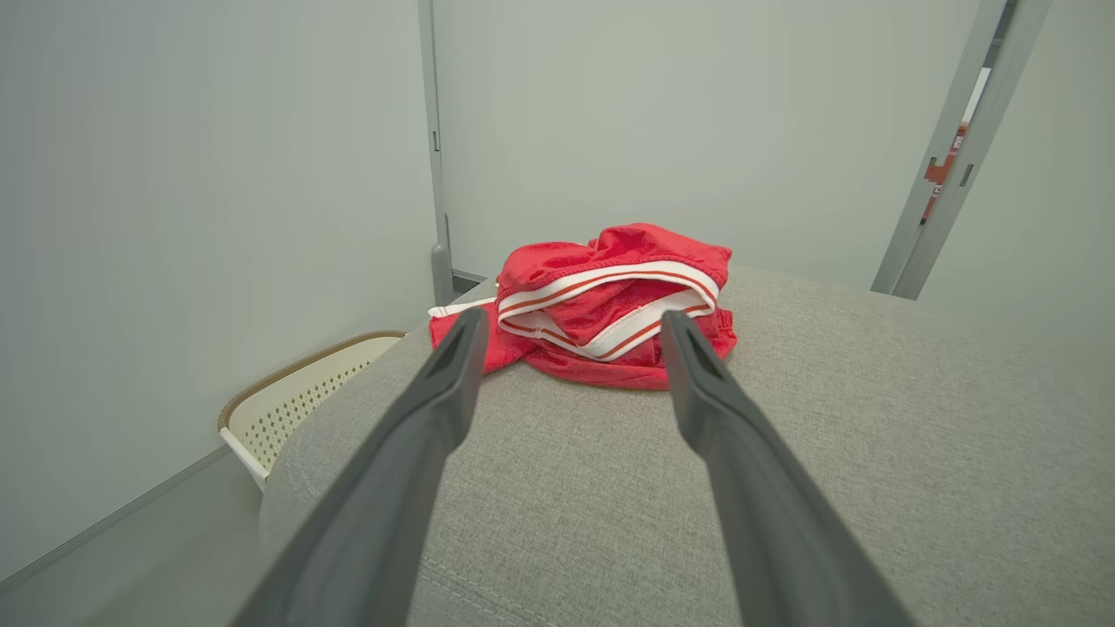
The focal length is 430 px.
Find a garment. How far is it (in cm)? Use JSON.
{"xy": [610, 304], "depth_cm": 30.9}
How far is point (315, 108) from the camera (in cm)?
57.0
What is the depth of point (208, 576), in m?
0.498
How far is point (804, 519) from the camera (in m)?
0.057
